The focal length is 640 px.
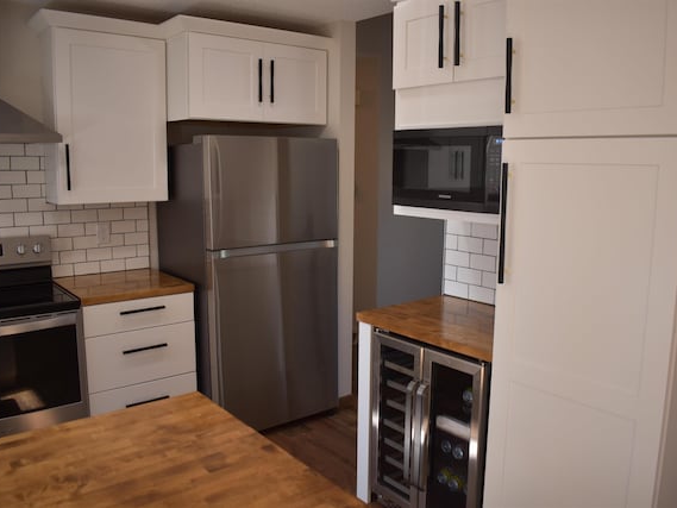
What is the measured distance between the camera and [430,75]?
2.54 m

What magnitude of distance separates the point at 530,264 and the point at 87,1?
2598mm

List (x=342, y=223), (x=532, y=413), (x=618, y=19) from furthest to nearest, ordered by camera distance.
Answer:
(x=342, y=223)
(x=532, y=413)
(x=618, y=19)

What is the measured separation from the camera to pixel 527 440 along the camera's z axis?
2.14 meters

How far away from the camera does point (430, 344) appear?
97.5 inches

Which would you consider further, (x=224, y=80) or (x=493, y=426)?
(x=224, y=80)

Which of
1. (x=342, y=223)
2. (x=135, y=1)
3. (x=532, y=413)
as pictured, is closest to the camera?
(x=532, y=413)

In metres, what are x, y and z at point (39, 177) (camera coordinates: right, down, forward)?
(-1.59, -0.41, 3.44)

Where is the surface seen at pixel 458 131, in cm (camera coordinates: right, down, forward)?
(46, -47, 246)

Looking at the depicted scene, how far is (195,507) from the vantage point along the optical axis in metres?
1.24

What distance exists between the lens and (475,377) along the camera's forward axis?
230cm

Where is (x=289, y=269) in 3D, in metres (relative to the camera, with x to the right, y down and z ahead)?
(-0.27, 0.09, 3.58)

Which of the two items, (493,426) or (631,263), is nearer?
(631,263)

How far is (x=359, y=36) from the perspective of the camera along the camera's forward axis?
5.06 metres

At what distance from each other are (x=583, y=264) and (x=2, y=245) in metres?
2.84

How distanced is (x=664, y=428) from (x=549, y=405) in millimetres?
357

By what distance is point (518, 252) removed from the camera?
2103 mm

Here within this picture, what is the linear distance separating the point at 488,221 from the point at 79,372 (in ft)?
6.79

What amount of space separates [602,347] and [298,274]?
2.00 meters

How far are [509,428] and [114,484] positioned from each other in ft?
4.47

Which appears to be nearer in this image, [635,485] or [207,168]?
[635,485]

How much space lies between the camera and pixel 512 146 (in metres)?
2.07

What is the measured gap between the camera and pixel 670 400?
1.79 metres
